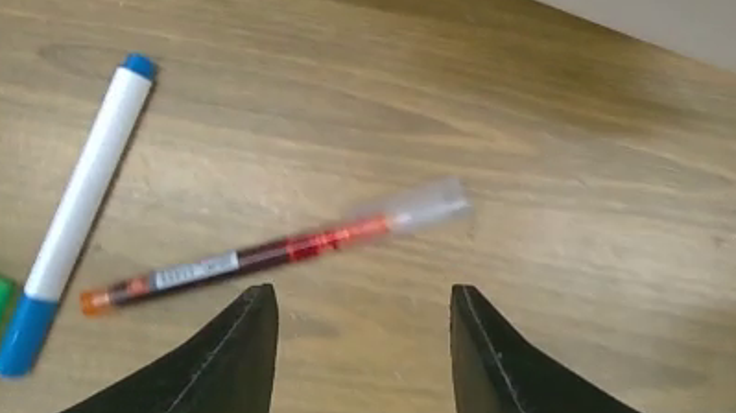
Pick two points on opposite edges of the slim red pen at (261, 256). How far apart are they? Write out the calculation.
True span ≈ 14.2 cm
Edge pixels: (84, 312), (464, 193)
Apparent span = √((464 - 84)² + (312 - 193)²) = 398 px
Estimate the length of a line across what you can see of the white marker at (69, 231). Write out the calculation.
True span ≈ 12.3 cm
Edge pixels: (7, 379), (143, 58)
Apparent span = √((143 - 7)² + (379 - 58)²) = 349 px
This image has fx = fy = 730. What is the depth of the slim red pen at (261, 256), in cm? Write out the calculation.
Distance = focal length · true span / apparent span = 730 · 14.2 / 398 = 26.0 cm
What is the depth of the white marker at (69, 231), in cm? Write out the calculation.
Distance = focal length · true span / apparent span = 730 · 12.3 / 349 = 25.7 cm
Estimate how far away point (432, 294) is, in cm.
26.5
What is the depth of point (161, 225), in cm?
26.5
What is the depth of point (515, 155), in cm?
26.8
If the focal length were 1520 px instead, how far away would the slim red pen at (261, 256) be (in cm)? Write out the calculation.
Distance = focal length · true span / apparent span = 1520 · 14.2 / 398 = 54.2 cm
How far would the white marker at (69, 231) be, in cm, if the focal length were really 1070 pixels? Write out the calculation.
Distance = focal length · true span / apparent span = 1070 · 12.3 / 349 = 37.7 cm
